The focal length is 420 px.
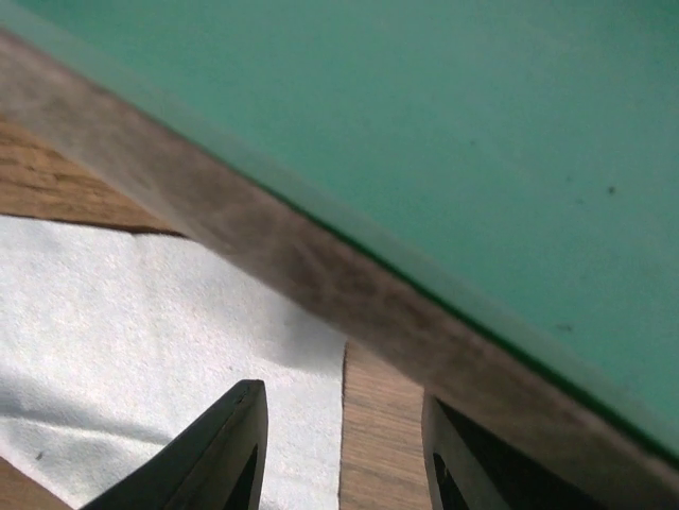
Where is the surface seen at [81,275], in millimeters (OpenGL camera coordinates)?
(-71, -6, -114)

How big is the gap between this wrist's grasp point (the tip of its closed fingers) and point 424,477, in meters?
0.037

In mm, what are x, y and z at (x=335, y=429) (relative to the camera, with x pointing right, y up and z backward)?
(0, -47, -112)

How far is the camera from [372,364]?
100 mm

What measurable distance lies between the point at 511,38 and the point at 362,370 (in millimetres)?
75

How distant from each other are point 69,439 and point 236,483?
0.109 metres

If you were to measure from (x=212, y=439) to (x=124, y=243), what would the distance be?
60mm

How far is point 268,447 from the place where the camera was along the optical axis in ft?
0.402

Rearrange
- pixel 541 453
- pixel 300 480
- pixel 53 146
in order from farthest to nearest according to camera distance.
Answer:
1. pixel 300 480
2. pixel 53 146
3. pixel 541 453

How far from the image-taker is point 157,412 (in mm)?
130

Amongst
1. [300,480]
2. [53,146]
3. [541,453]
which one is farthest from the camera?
[300,480]

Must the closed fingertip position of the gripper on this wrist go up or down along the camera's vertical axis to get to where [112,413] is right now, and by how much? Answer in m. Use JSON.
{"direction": "down", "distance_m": 0.018}

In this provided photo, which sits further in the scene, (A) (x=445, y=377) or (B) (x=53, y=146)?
(B) (x=53, y=146)

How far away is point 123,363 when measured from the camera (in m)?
0.124

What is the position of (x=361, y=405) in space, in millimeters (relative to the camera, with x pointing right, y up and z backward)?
(6, -39, -106)

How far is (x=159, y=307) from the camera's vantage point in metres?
0.111

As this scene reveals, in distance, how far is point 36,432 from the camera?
0.154 m

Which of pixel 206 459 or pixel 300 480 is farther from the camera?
pixel 300 480

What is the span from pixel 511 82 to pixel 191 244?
7.6 cm

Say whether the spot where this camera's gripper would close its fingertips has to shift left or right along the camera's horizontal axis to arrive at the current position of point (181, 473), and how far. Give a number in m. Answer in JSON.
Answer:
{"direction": "left", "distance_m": 0.023}

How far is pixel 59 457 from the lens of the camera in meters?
0.157

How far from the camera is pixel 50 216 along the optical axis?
0.108 meters

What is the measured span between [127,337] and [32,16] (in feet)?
0.265

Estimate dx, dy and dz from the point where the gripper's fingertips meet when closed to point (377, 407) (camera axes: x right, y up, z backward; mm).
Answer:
(8, -4, -10)

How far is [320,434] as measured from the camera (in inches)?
4.50

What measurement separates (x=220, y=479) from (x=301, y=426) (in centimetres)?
4.9
